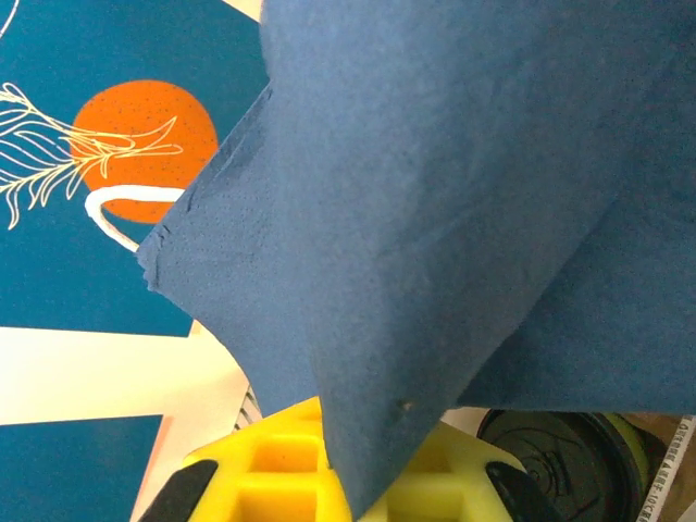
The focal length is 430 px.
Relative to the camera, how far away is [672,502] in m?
0.215

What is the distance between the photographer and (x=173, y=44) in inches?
18.07

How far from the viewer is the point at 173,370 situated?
58.8cm

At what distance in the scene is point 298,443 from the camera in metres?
0.071

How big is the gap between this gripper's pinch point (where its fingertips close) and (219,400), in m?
0.624

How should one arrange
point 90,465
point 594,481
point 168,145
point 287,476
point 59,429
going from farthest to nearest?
point 90,465, point 59,429, point 168,145, point 594,481, point 287,476

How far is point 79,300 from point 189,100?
10.31 inches

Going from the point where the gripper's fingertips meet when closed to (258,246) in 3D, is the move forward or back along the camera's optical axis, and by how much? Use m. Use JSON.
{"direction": "forward", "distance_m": 0.037}

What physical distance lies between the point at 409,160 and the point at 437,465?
45mm

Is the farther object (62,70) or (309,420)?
(62,70)

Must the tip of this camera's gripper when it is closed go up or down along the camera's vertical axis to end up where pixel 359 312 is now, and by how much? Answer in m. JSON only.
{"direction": "up", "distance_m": 0.027}

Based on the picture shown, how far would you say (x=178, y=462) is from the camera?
2.138ft

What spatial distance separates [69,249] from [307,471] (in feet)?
1.625

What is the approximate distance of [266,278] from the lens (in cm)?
12.9

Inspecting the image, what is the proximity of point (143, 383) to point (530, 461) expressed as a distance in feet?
1.650

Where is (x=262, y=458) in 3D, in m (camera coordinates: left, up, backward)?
(0.013, -0.032, -0.069)

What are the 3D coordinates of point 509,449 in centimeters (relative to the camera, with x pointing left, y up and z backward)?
(-9.5, -11.0, -24.7)

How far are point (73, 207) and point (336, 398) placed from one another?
0.495 metres

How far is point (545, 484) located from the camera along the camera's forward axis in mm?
229

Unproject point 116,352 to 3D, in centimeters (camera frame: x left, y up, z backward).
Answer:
(28.7, -11.5, -53.3)

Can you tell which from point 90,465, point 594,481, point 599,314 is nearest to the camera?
point 599,314

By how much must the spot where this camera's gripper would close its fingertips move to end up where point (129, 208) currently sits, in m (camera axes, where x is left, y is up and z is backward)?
(0.248, 0.094, -0.392)

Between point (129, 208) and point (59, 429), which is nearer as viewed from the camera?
point (129, 208)

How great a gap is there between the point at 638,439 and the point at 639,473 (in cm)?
3.3

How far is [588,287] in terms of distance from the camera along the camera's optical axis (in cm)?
8.0

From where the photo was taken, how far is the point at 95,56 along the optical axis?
421 mm

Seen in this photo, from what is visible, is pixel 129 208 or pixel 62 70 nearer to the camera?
pixel 62 70
